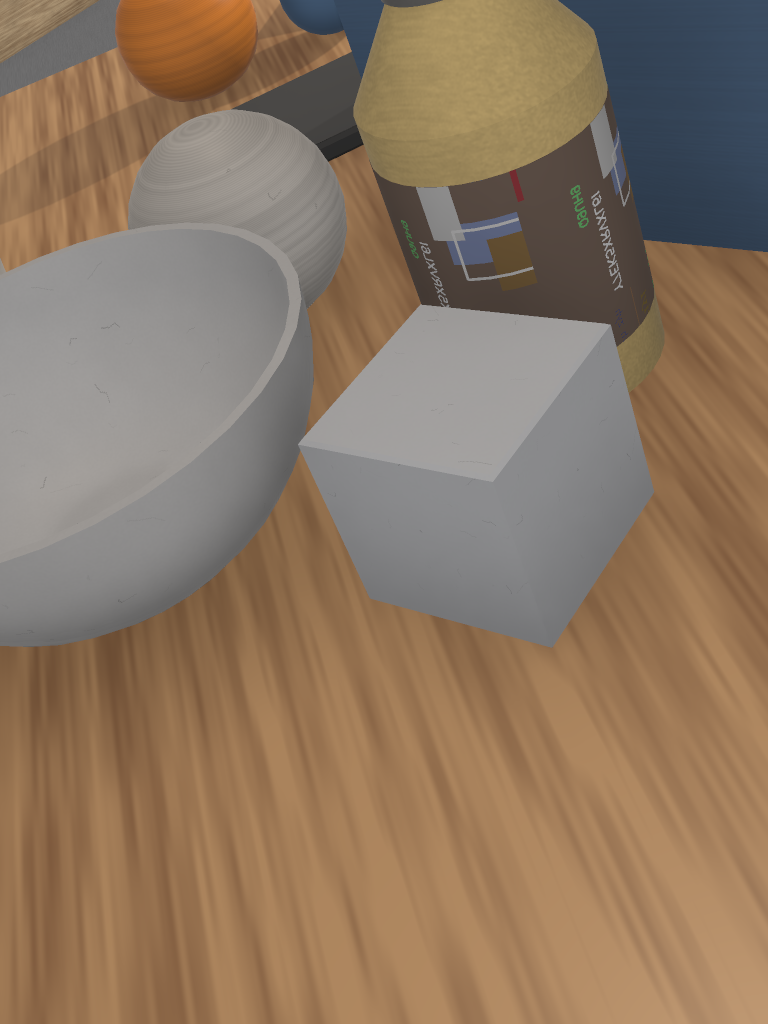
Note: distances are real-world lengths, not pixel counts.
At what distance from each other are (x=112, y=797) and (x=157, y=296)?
15.2 cm

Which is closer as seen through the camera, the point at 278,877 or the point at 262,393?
the point at 278,877

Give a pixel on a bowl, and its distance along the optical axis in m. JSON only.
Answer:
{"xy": [132, 406], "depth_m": 0.400}

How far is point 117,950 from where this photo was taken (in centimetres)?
27.3

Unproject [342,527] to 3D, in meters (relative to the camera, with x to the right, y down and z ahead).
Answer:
(-0.009, 0.004, 0.309)

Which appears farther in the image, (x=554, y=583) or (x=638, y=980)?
(x=554, y=583)

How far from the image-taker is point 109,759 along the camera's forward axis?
1.031 feet

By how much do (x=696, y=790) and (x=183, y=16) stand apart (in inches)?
16.39

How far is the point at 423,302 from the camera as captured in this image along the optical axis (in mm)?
350

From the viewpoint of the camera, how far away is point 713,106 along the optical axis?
356 mm

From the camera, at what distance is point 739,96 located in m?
0.35

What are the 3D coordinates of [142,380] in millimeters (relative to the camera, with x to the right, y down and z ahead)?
(-70, -38, 399)

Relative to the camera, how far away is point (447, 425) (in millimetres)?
281

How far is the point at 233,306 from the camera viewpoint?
0.38 metres

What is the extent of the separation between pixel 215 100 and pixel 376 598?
1.124 feet

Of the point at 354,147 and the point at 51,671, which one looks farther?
the point at 354,147

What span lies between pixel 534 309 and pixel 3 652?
0.16 m

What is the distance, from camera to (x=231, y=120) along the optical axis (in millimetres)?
399
